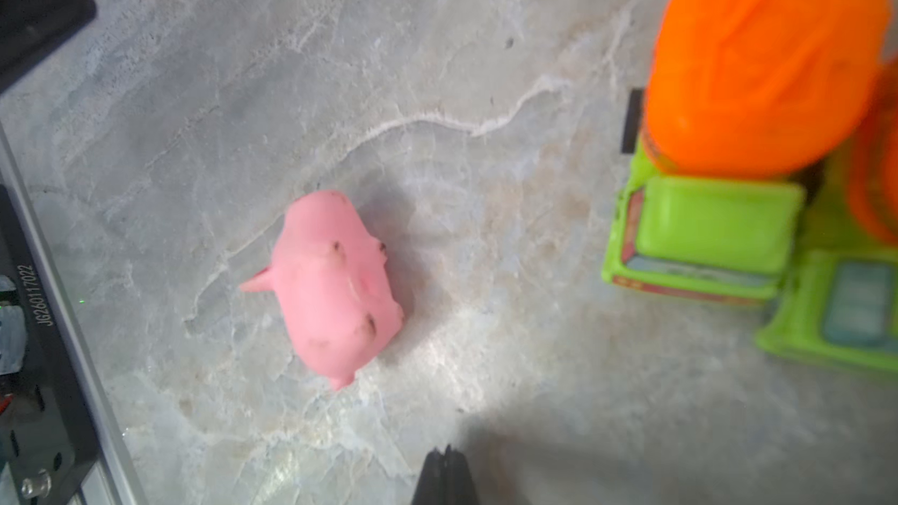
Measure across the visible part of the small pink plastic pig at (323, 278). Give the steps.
Real size ≈ 4.0 cm
Opposite edges: (282, 230), (383, 347)
Size in pixels = √((383 - 282)² + (347 - 230)²) = 155 px
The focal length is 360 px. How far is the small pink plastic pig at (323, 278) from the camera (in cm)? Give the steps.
Distance = focal length × real size / size in pixels = 360 × 4.0 / 155 = 9.3 cm
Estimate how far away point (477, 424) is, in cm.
10.0
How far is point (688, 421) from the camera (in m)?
0.080
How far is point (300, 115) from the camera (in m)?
0.130
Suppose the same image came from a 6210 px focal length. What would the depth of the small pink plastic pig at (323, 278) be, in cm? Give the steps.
Distance = focal length × real size / size in pixels = 6210 × 4.0 / 155 = 160.3 cm
